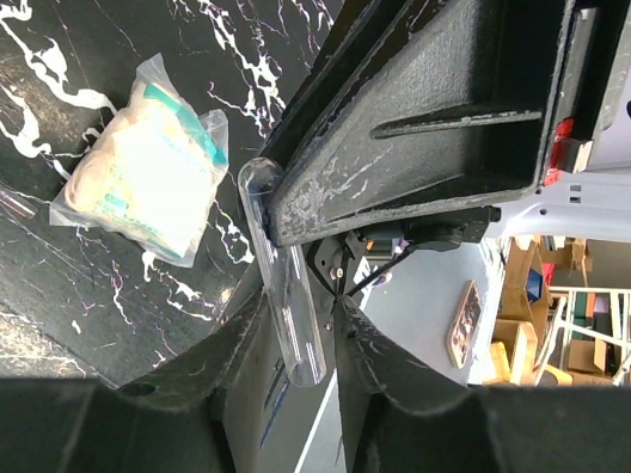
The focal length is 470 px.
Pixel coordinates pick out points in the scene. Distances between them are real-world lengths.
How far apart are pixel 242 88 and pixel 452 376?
573 millimetres

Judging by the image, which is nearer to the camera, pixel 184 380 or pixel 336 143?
pixel 184 380

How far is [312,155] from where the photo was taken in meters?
0.109

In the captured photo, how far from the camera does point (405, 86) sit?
0.372 ft

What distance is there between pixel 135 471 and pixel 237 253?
33.6cm

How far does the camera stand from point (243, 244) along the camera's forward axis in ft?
1.250

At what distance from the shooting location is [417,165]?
127mm

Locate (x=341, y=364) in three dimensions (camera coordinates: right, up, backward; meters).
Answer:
(0.006, -0.033, -0.118)

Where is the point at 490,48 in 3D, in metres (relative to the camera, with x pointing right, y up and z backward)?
(0.047, 0.050, -0.125)

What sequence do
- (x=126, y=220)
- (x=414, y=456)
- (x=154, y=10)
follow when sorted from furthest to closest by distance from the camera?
(x=154, y=10), (x=126, y=220), (x=414, y=456)

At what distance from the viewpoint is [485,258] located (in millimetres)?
899

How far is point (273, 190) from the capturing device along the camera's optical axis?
11.3 centimetres

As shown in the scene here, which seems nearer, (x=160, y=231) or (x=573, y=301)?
(x=160, y=231)

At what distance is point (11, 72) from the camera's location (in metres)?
0.243

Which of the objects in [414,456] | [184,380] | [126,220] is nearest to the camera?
[414,456]

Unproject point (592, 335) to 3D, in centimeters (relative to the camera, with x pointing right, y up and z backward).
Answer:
(187.0, -66.8, -314.9)

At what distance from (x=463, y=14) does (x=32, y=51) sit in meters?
0.240

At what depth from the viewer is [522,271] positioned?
272.2cm

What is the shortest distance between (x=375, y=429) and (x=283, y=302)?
0.209 ft

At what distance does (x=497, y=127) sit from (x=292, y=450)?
1.214 feet

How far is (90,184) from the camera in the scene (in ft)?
0.854

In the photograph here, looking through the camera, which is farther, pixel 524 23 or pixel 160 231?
pixel 160 231

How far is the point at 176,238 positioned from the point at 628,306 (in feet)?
12.829
